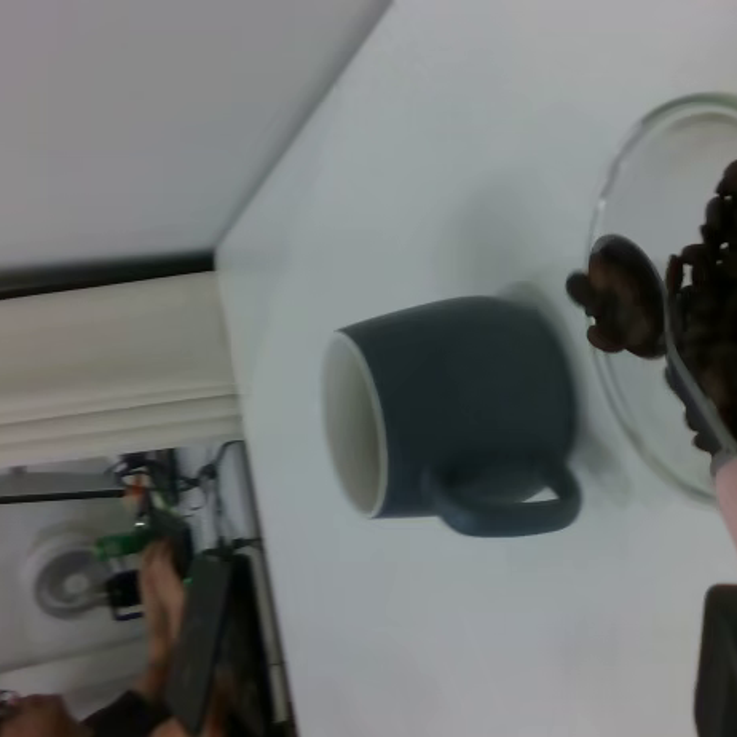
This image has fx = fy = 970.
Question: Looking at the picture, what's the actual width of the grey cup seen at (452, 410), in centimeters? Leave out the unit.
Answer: 11.1

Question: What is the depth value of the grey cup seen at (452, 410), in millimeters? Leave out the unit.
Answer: 373

